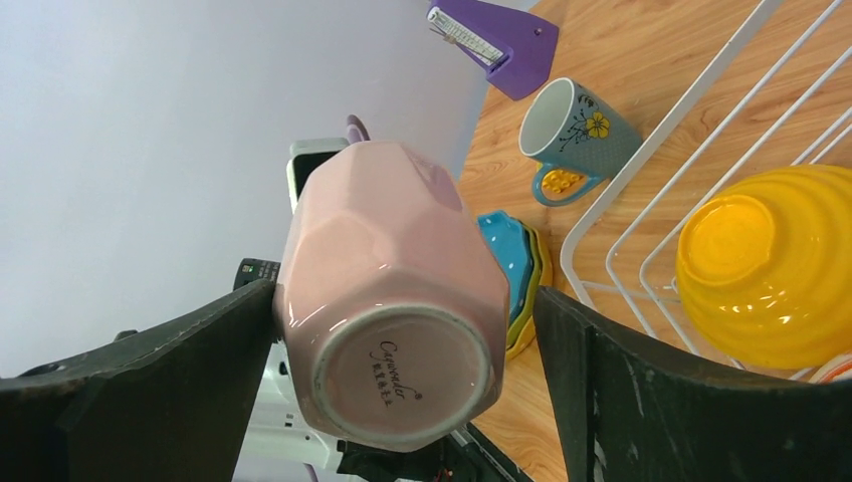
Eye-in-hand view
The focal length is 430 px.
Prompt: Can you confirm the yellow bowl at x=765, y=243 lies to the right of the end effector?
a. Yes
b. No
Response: a

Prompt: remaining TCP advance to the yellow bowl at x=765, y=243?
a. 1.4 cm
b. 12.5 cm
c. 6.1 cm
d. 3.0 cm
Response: c

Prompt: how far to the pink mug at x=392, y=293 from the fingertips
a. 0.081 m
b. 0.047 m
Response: b

